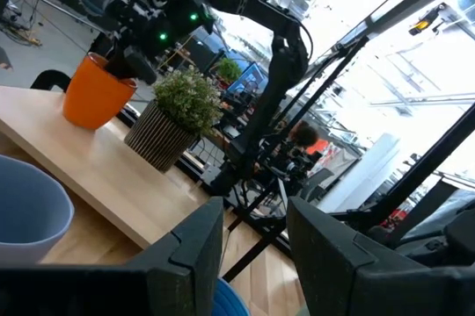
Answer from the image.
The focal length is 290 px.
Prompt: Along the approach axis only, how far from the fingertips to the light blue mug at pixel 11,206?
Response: 94 millimeters.

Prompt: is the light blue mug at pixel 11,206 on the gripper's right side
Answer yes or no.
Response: No.

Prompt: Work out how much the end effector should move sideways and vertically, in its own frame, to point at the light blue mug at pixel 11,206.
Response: Left: 180 millimeters, down: 52 millimeters.

